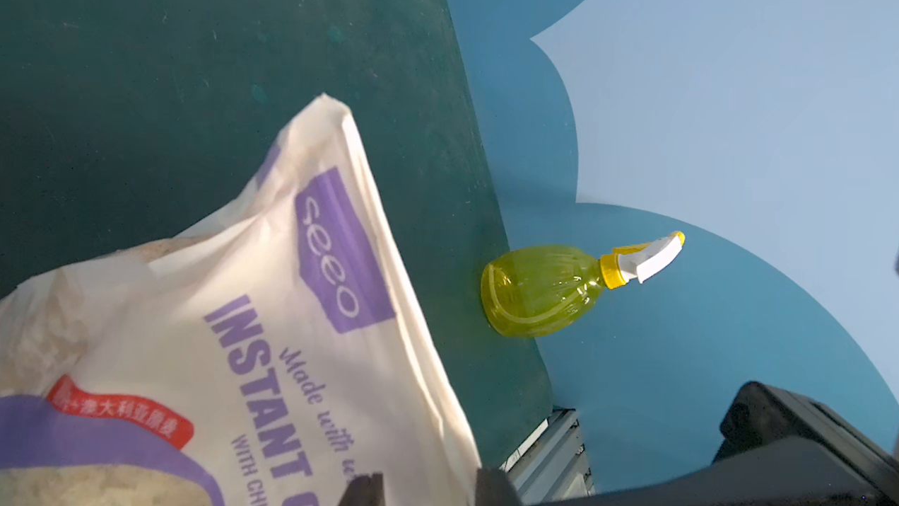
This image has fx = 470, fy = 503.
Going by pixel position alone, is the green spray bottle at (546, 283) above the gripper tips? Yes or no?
Yes.
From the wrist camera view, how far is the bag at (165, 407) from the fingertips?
About 3 inches.
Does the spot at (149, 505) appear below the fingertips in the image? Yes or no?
Yes.
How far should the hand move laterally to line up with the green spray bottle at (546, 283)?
5 inches to the right.
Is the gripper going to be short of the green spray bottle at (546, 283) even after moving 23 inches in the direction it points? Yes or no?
No.
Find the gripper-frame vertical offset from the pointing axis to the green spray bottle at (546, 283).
8 inches down.
